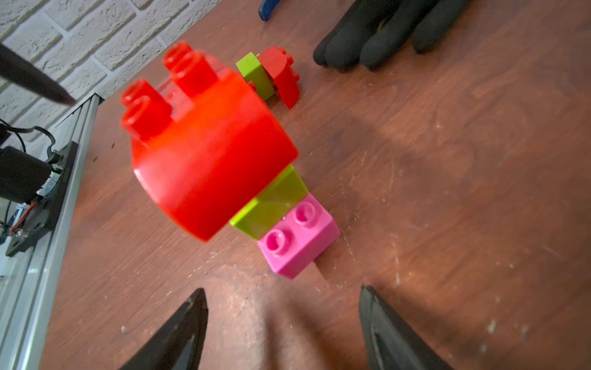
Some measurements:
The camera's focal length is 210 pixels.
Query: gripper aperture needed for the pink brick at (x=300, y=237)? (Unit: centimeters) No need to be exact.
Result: 3 centimeters
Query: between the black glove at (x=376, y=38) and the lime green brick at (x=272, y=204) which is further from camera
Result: the black glove
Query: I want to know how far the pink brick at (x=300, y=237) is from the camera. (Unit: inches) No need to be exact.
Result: 3 inches
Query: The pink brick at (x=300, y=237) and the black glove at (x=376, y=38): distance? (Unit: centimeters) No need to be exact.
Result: 15 centimeters
